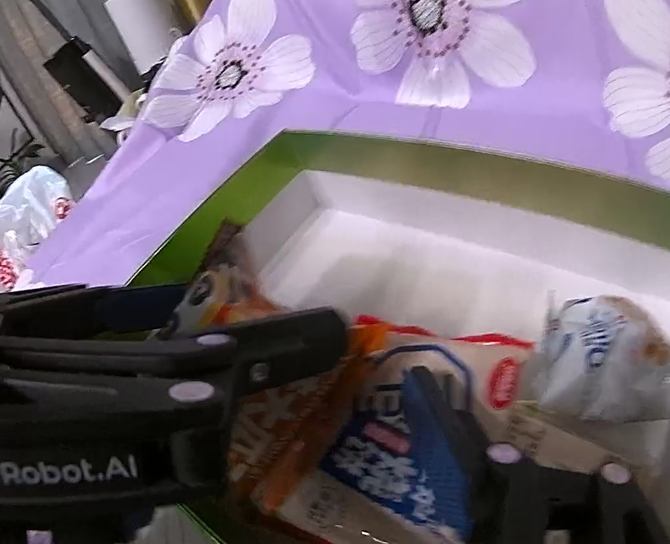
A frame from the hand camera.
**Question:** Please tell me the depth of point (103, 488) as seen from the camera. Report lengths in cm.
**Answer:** That's 5.0 cm.

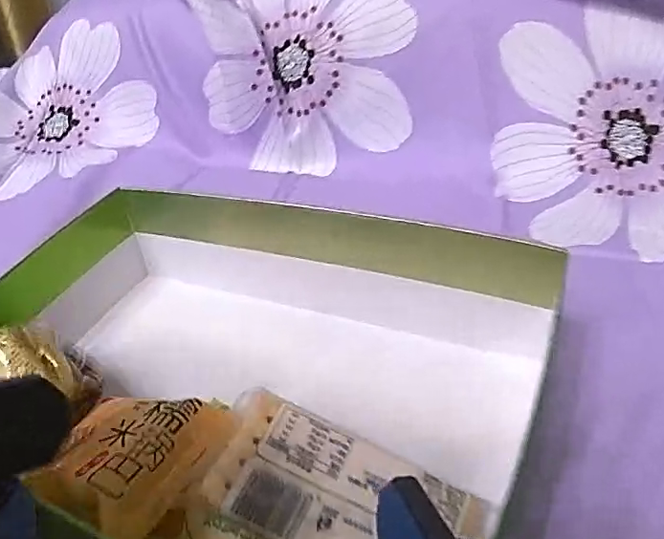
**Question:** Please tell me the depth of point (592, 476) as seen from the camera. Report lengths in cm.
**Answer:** That's 23.4 cm.

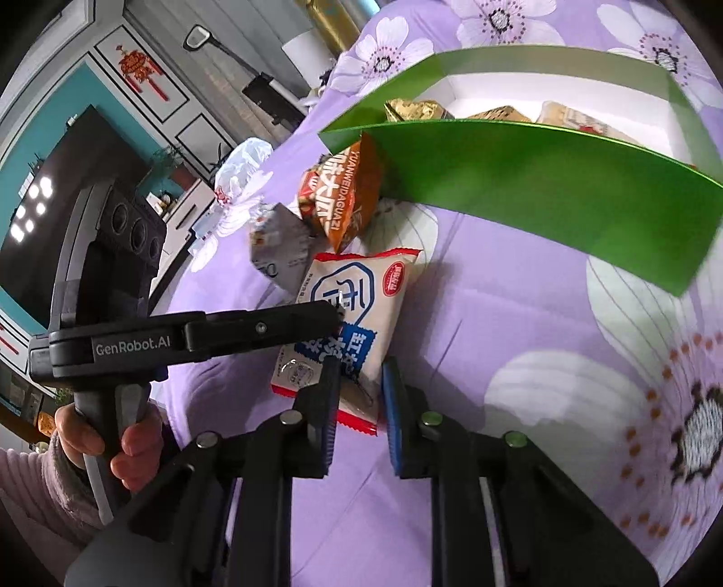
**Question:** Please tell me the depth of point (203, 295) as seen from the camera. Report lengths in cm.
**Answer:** That's 29.2 cm.

